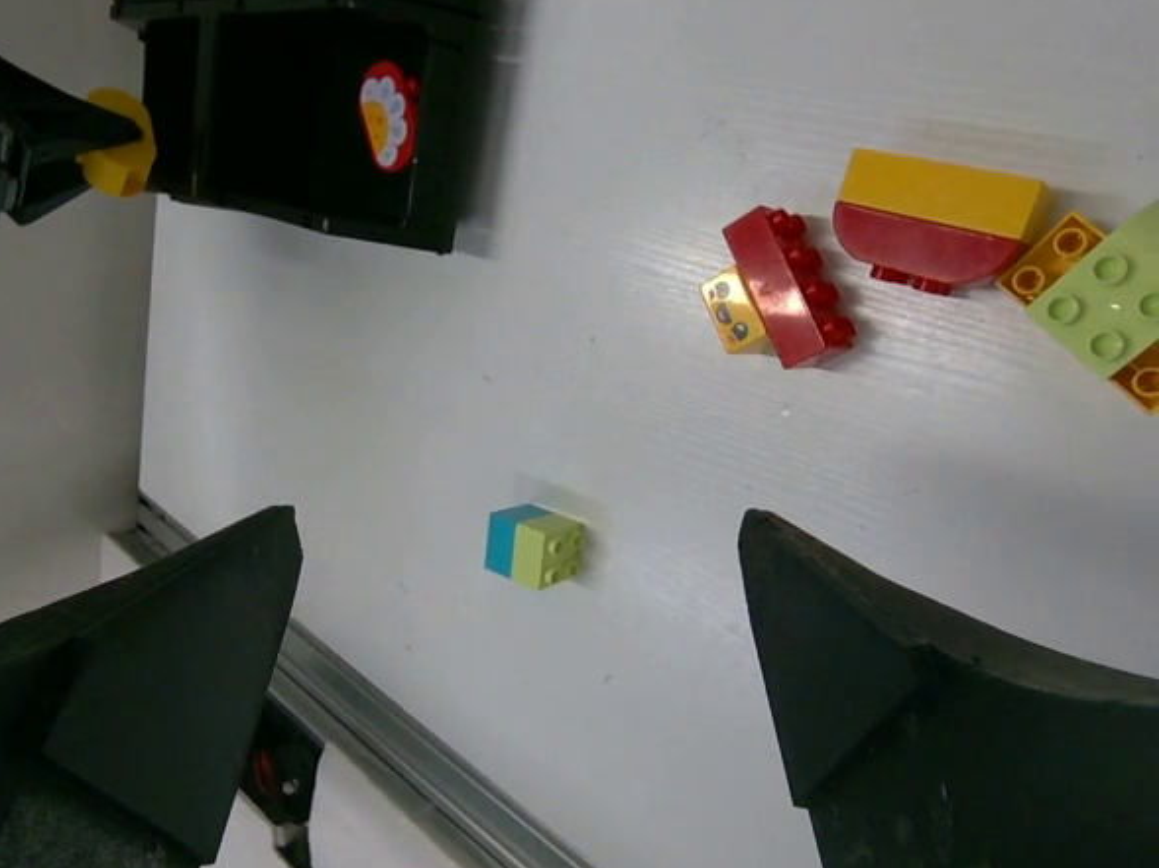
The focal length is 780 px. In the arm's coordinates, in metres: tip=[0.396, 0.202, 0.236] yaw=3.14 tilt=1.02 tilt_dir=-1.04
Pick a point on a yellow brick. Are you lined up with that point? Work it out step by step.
Yellow brick: at (955, 195)
Spot straight below the gripper: (873, 453)
Error right in the picture ≈ 0.036 m
Error up in the picture ≈ 0.092 m
Picture right, in the arm's axes = (cos(yaw), sin(yaw)) = (cos(3.14), sin(3.14)) = (-1.000, 0.002)
Picture up, in the arm's axes = (-sin(yaw), cos(yaw)) = (-0.002, -1.000)
Move = error right * picture right + error up * picture up = 0.036 * (-1.000, 0.002) + 0.092 * (-0.002, -1.000) = (-0.036, -0.092) m
New position = tip + move = (0.396, 0.202) + (-0.036, -0.092) = (0.360, 0.110) m
Length of the move = sqrt((-0.036)^2 + (-0.092)^2) = 0.099 m
Lined up (within 0.02 m)? 0.099 >= 0.02, so no
